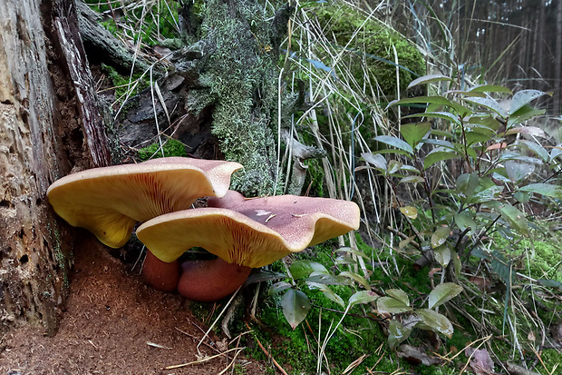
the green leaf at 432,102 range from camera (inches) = 9.8
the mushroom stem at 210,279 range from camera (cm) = 22.4
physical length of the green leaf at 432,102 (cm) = 4.9
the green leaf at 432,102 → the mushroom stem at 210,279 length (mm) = 169
